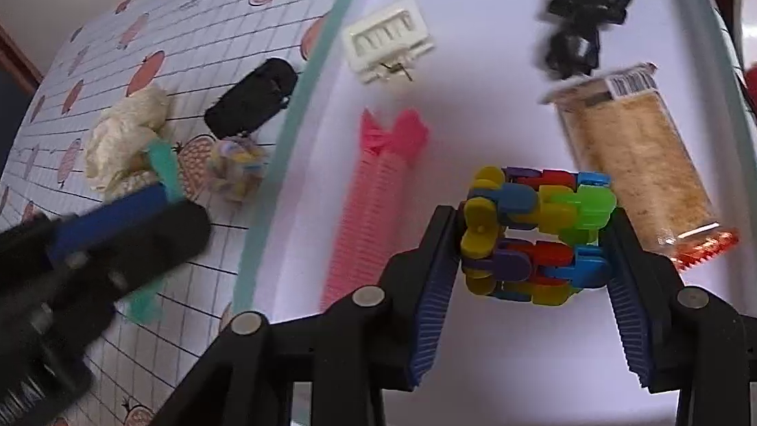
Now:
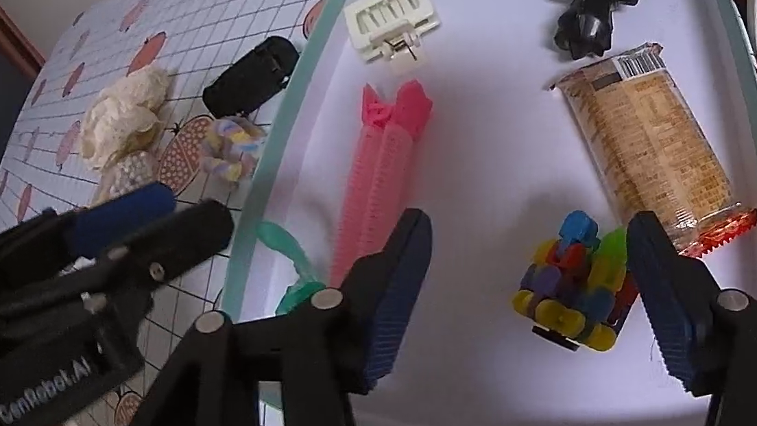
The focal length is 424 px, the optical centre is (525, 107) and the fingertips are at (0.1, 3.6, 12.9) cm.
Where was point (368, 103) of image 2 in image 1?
[366, 128]
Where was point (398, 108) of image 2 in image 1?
[394, 136]
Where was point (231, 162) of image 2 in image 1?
[235, 182]
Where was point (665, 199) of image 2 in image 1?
[646, 215]
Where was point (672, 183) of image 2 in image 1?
[654, 200]
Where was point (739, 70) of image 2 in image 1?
[725, 86]
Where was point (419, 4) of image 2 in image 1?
[414, 27]
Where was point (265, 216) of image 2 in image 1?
[270, 235]
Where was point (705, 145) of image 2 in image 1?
[689, 165]
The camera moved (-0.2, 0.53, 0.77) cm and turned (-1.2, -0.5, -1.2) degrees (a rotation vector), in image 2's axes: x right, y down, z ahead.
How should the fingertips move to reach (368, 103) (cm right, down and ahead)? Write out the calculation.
In image 1: (366, 128)
Lens distortion: too large to triangulate
Depth ~ 19.1 cm
Right of the camera ~ -7.4 cm
Down from the camera ~ -0.2 cm
From the fingertips = (right, down, depth) - fingertips = (-7.4, -0.2, 19.1) - (0.1, 3.6, 12.9) = (-7.5, -3.8, 6.2) cm
Would closing now pinch that exact spot? no
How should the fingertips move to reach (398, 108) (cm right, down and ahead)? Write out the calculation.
In image 1: (394, 136)
Lens distortion: too large to triangulate
Depth ~ 18.8 cm
Right of the camera ~ -5.8 cm
Down from the camera ~ 0.1 cm
From the fingertips = (right, down, depth) - fingertips = (-5.8, 0.1, 18.8) - (0.1, 3.6, 12.9) = (-5.9, -3.5, 5.9) cm
Would closing now pinch that exact spot? no
